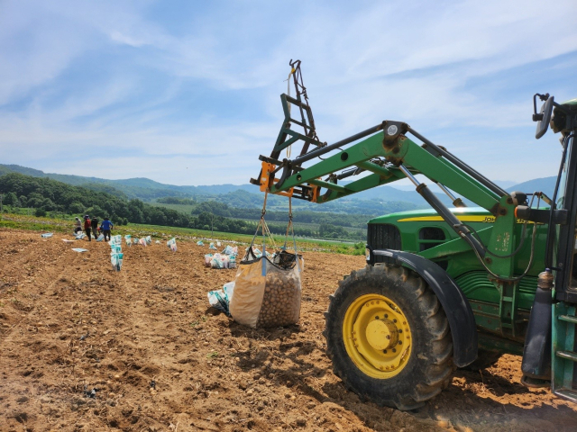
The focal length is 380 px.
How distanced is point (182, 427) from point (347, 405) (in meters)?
1.40

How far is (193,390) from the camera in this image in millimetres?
3471

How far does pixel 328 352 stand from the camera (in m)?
3.80

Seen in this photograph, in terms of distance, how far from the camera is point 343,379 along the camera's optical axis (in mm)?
3652

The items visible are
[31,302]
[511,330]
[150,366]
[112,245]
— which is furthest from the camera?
[112,245]

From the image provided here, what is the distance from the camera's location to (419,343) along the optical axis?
311 centimetres

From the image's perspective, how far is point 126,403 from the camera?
313 cm

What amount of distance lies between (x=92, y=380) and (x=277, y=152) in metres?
3.16

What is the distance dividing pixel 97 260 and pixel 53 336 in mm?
7366

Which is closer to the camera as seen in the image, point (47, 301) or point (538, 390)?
point (538, 390)

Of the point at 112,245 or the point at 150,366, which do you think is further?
the point at 112,245

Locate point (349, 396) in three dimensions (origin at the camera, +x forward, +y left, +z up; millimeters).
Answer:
(3512, -562, -1670)

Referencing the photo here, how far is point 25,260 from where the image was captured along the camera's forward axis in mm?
10609

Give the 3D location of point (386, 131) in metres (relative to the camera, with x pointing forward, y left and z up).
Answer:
(3.63, -0.93, 0.81)

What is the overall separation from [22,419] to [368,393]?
9.03ft

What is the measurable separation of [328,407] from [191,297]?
4286 millimetres

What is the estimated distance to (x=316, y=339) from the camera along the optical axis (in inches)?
197

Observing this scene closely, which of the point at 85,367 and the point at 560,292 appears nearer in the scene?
the point at 560,292

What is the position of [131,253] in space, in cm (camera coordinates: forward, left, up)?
(1328, 550, -131)

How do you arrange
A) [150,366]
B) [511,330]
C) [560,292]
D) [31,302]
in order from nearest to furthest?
[560,292] < [511,330] < [150,366] < [31,302]

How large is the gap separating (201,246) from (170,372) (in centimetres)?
1516

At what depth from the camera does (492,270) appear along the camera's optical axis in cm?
321

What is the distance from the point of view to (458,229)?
3.37 m
